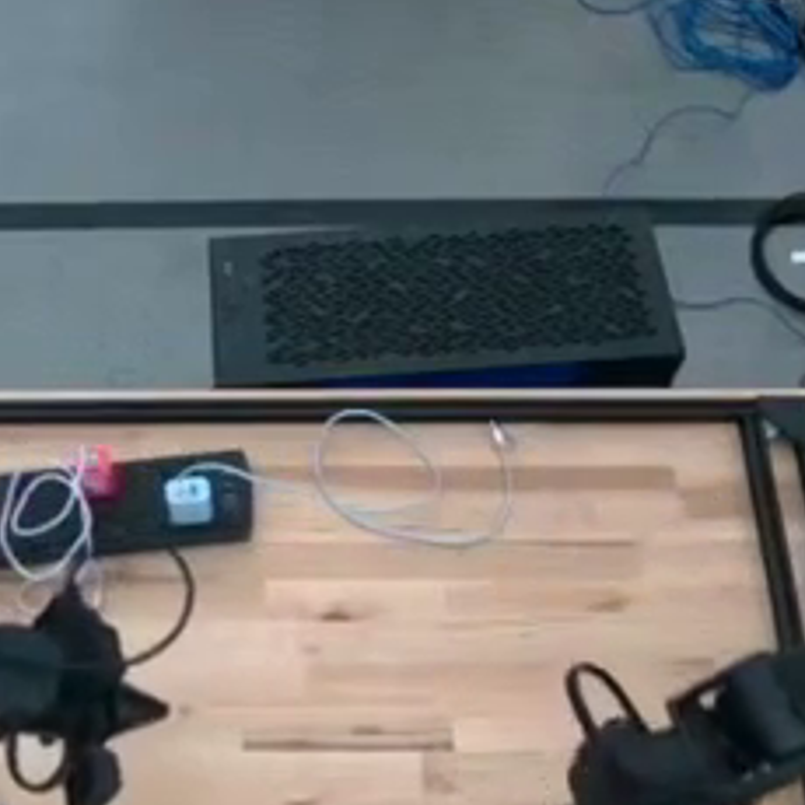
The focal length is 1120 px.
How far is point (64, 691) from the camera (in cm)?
81.3
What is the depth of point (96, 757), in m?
0.814
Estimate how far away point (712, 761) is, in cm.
72.4
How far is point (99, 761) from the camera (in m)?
0.812
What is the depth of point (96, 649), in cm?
80.3
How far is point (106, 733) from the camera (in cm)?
85.5
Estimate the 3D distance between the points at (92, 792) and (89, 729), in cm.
5.7
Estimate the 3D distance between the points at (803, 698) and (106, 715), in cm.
49.3
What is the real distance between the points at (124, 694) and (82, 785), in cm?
10.5
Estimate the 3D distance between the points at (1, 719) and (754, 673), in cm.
51.9
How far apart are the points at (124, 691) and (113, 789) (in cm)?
10.5
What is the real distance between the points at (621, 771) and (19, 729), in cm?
43.2
